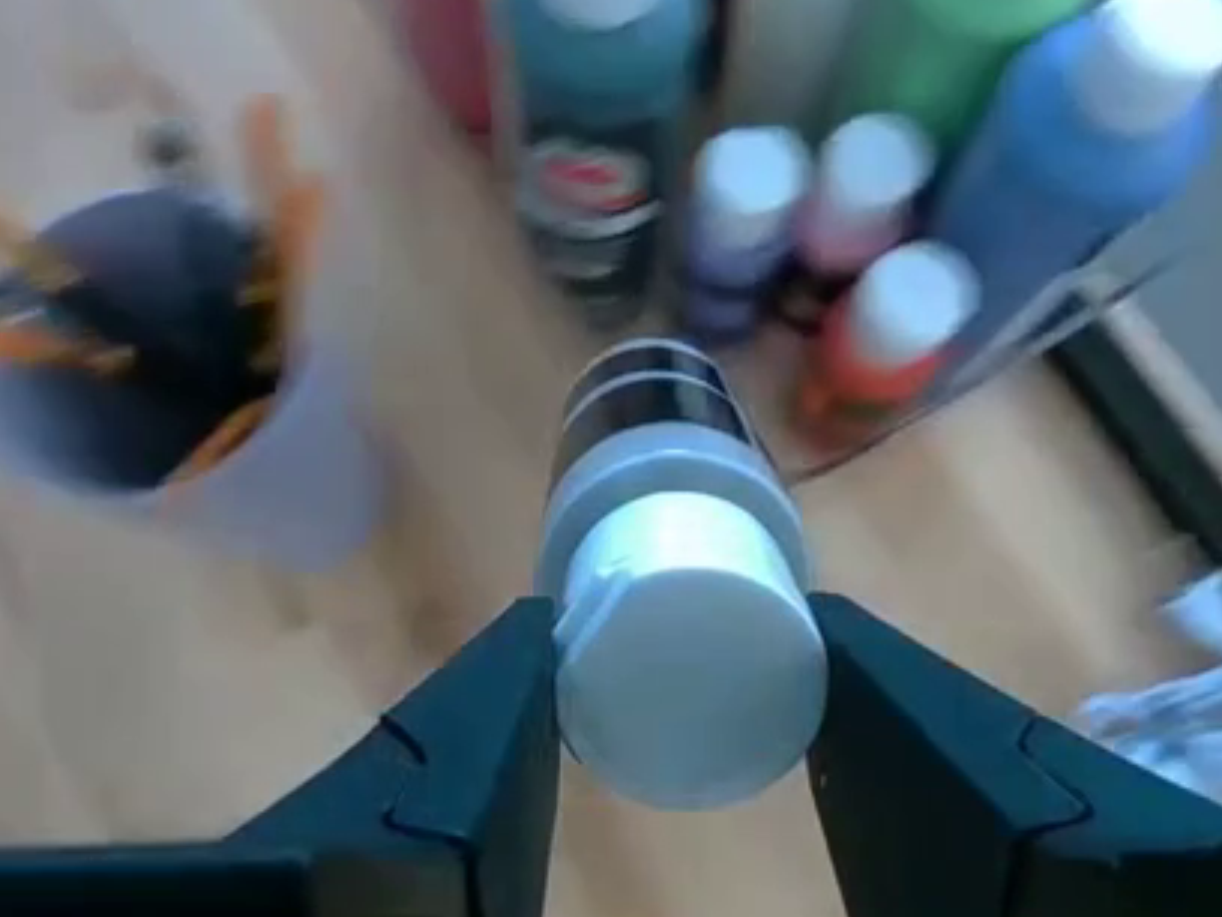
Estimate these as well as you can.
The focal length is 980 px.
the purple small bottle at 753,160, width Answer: about 1.2 inches
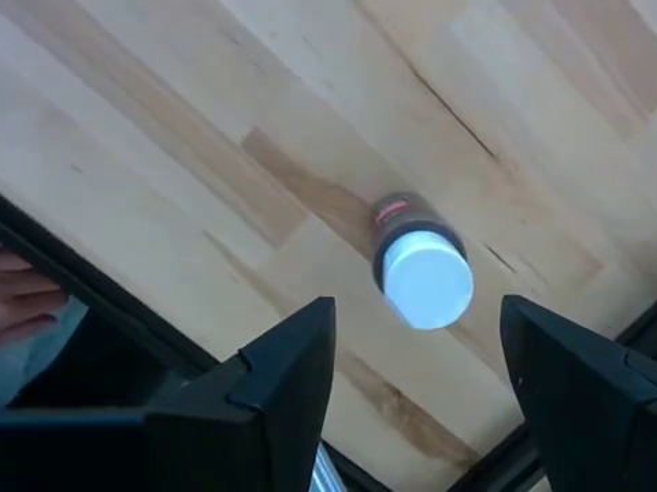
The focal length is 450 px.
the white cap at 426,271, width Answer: about 1.2 inches
